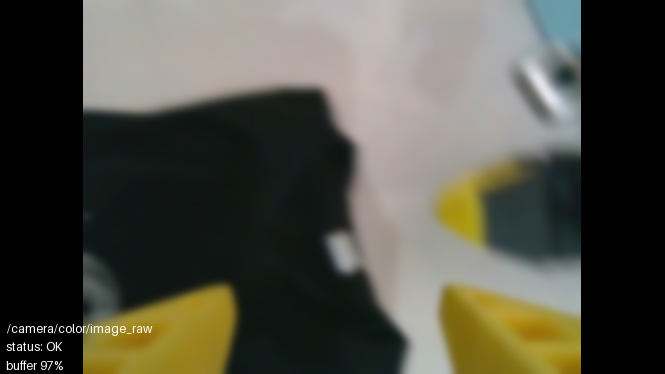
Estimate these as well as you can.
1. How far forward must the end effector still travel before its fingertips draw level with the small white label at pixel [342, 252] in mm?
111
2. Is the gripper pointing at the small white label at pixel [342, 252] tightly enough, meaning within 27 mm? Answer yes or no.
no
